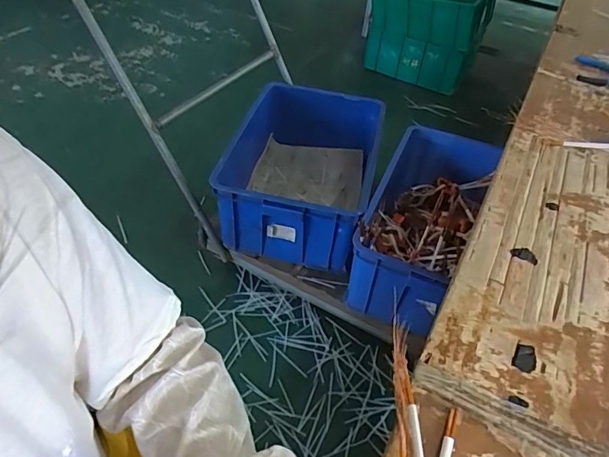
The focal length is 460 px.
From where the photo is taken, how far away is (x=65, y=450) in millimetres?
265

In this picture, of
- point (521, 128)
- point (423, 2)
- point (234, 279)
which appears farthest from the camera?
point (423, 2)

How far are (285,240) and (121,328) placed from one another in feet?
3.08

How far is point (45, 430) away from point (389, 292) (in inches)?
36.02

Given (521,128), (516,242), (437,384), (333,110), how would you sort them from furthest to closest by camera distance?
(333,110), (521,128), (516,242), (437,384)

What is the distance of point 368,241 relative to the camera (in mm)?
1083

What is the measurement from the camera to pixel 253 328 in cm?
134.7

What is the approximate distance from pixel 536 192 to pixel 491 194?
0.234 feet

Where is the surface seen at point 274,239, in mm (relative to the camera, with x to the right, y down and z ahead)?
(-83, 31, 1285)

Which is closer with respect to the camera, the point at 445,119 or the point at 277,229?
the point at 277,229

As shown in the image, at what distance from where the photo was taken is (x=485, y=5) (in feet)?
7.86

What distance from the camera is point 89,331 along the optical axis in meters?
0.31

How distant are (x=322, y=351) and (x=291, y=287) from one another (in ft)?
0.67

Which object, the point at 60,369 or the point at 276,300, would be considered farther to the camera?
the point at 276,300

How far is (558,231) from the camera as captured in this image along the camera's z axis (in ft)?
2.06

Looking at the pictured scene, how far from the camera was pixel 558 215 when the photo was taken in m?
0.65

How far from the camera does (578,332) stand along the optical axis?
0.51 meters

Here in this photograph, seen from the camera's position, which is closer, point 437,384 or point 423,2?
point 437,384

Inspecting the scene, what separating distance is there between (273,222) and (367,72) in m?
1.67

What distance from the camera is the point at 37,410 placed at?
0.817 ft

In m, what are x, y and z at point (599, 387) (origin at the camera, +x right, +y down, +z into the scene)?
(0.299, 0.161, 0.463)

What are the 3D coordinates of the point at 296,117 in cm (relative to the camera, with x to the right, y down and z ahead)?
(-2.9, -40.5, 166.2)

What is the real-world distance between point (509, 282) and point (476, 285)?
0.155ft
